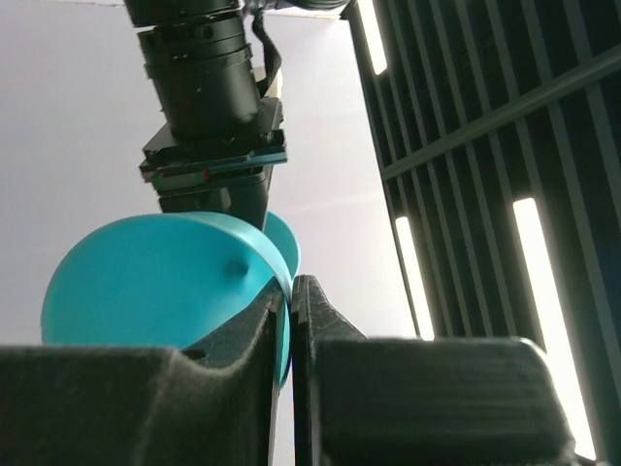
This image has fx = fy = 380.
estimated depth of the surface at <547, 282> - 1.73 m.
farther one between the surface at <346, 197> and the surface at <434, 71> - The surface at <434, 71>.
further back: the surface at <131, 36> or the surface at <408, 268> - The surface at <408, 268>.
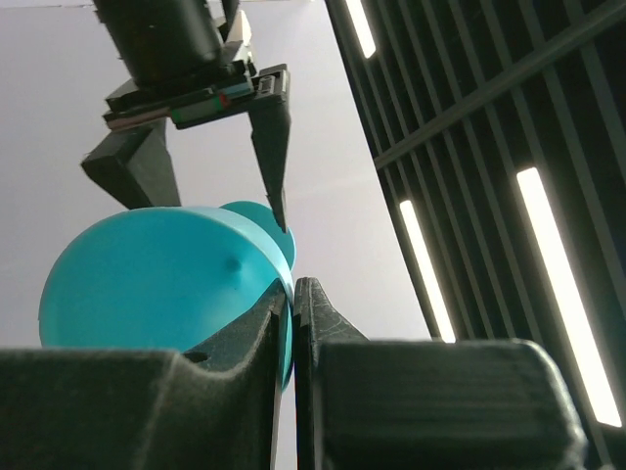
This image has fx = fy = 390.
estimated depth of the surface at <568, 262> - 1.67 m.
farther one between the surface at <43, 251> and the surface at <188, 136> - The surface at <188, 136>.
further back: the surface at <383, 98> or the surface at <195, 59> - The surface at <383, 98>.
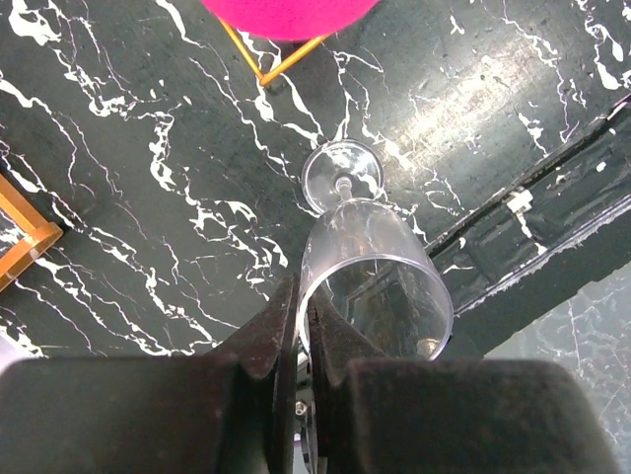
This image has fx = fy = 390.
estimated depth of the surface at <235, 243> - 0.36 m.
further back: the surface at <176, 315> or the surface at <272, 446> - The surface at <176, 315>.
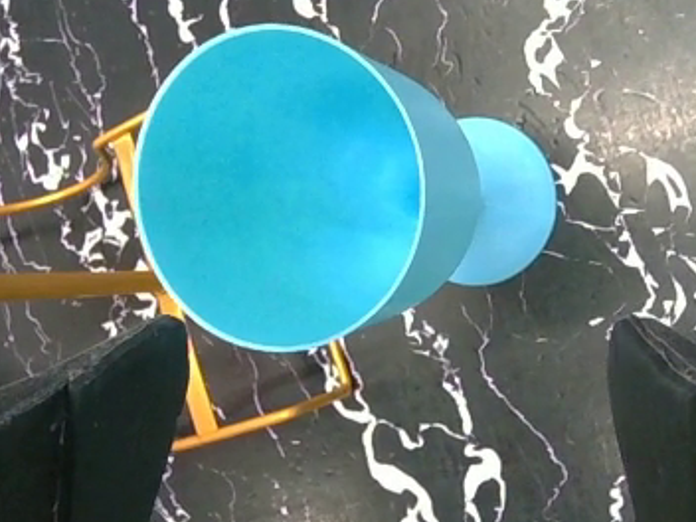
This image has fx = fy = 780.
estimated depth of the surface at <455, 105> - 0.35 m.
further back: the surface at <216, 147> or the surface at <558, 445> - The surface at <558, 445>.
